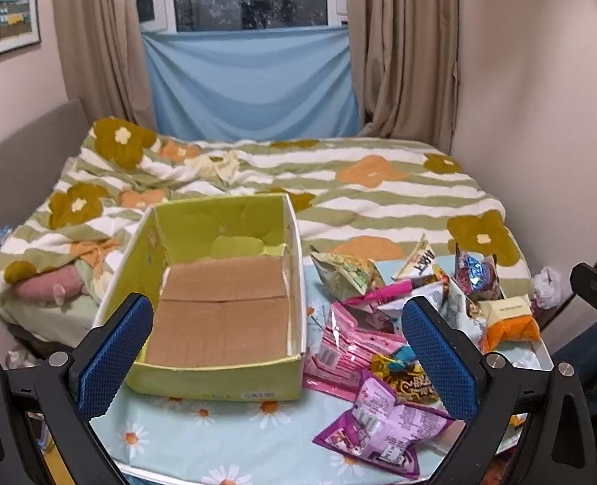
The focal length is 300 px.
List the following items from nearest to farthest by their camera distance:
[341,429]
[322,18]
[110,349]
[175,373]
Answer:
[110,349] < [175,373] < [341,429] < [322,18]

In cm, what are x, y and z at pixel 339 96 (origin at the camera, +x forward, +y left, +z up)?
(155.4, -25.1, 83.6)

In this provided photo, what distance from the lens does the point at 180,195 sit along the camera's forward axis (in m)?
1.09

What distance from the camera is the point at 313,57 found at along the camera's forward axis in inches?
54.89

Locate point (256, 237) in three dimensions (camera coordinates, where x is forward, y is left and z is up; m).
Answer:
(0.551, 0.078, 0.009)

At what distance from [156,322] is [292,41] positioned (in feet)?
5.01

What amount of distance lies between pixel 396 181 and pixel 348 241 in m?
0.41

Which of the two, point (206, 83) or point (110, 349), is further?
point (206, 83)

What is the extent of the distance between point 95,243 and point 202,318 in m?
0.60

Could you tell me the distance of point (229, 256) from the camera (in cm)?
55.4

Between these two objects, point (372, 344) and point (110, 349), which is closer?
point (110, 349)

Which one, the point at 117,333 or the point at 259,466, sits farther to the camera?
the point at 259,466

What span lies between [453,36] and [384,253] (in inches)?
49.86

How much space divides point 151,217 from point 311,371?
0.37 m

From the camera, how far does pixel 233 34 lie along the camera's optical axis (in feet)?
4.20

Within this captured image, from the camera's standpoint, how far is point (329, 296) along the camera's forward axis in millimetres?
499

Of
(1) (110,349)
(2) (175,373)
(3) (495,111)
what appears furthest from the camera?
(3) (495,111)

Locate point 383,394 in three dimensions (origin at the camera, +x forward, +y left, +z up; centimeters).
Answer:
(29.2, -9.7, -17.2)

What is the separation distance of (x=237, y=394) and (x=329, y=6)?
5.607 feet

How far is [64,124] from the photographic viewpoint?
1075 millimetres

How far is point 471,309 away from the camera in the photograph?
0.37m

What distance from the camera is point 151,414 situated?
0.33 meters

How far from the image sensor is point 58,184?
0.94 m
